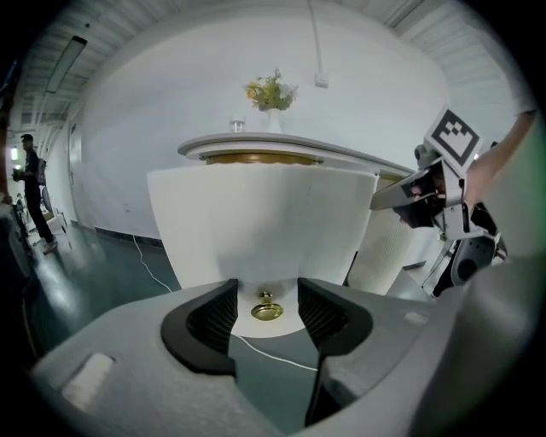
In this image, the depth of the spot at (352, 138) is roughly 28 inches.
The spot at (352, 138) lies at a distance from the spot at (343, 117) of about 6 inches.
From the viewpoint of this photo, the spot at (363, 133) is 27 inches away.
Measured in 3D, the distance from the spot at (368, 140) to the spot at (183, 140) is 51 inches.
